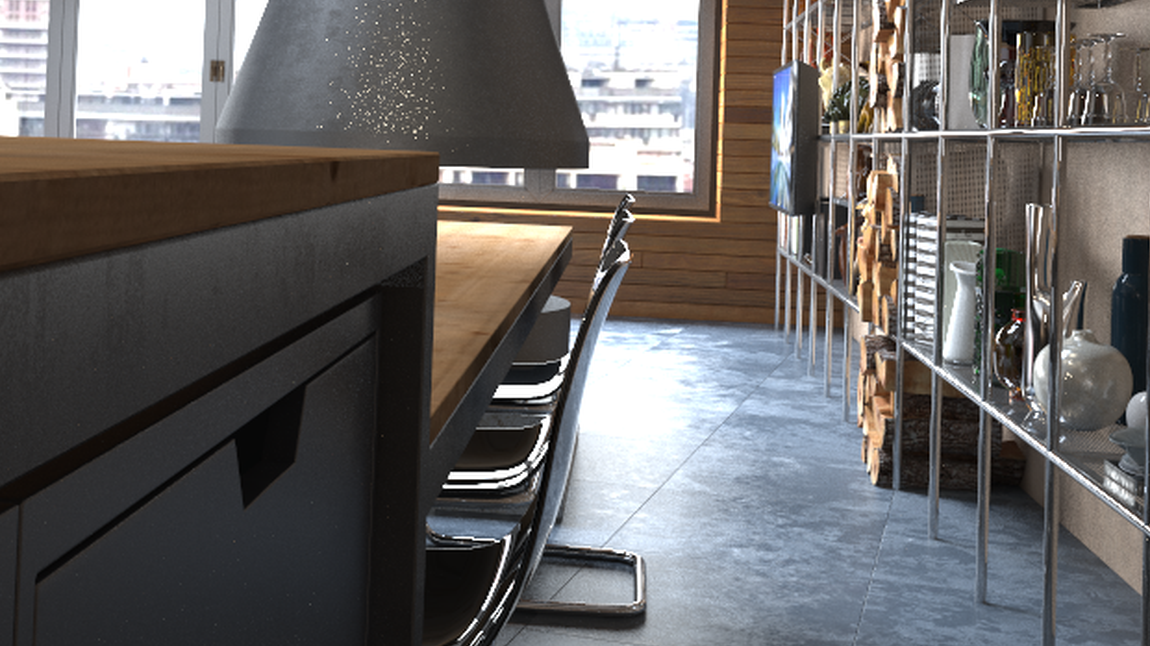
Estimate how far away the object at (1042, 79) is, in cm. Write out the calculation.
Opposite edges: (1040, 33), (1036, 128)
Real size ≈ 20.5 cm
Size in pixels = √((1040 - 1036)² + (128 - 33)²) = 95 px
Focal length ≈ 1640 px
Distance from the camera = focal length × real size / size in pixels = 1640 × 20.5 / 95 = 353.9 cm
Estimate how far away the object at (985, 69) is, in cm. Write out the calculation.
Opposite edges: (985, 21), (985, 127)
Real size ≈ 25.3 cm
Size in pixels = 127 - 21 = 106 px
Distance from the camera = focal length × real size / size in pixels = 1640 × 25.3 / 106 = 391.4 cm
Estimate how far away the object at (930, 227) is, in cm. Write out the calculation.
Opposite edges: (900, 220), (986, 227)
Real size ≈ 25.0 cm
Size in pixels = √((986 - 900)² + (227 - 220)²) = 86 px
Distance from the camera = focal length × real size / size in pixels = 1640 × 25.0 / 86 = 476.7 cm
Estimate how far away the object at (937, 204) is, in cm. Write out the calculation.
Opposite edges: (874, 199), (986, 207)
Real size ≈ 31.7 cm
Size in pixels = √((986 - 874)² + (207 - 199)²) = 112 px
Distance from the camera = focal length × real size / size in pixels = 1640 × 31.7 / 112 = 464.2 cm
